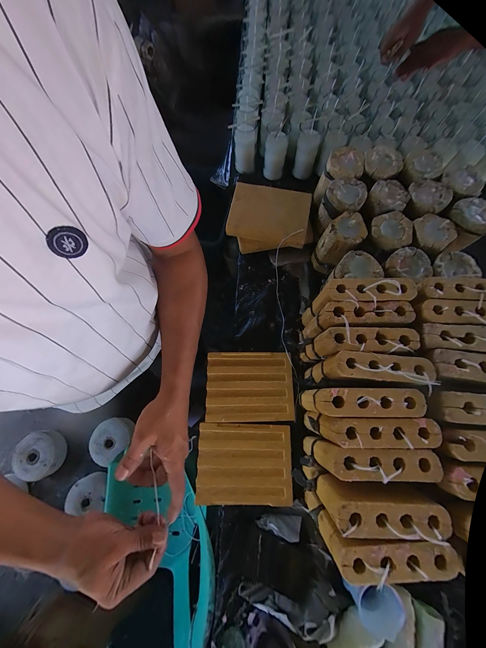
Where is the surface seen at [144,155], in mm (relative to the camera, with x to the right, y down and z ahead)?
(-90, -154, 212)

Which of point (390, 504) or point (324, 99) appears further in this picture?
point (324, 99)

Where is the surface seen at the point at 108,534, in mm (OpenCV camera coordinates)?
(-164, 256, 283)

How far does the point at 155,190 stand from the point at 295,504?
0.619m

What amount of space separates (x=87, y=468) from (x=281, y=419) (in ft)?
3.683

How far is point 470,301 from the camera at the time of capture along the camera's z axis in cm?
42.6

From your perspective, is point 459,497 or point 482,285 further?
point 482,285

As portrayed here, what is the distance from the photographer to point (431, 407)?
0.381 metres

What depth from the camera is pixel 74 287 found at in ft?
0.650

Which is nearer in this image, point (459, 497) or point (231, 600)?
point (459, 497)

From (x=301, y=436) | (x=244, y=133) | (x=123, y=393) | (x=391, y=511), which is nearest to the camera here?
(x=391, y=511)

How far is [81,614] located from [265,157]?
5.624 feet

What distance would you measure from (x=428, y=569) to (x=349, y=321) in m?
0.359

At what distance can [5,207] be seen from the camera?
0.464ft

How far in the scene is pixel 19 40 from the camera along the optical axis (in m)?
0.121

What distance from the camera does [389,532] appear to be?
1.073 ft

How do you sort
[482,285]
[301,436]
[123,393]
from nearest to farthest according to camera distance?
[482,285], [301,436], [123,393]

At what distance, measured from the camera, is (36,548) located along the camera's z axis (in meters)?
0.262

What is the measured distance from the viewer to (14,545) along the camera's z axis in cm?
25.8

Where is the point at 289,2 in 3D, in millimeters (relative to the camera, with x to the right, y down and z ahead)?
(138, -962, 692)

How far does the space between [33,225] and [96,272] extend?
55mm

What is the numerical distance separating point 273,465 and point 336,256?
19.94 inches

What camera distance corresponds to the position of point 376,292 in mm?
429
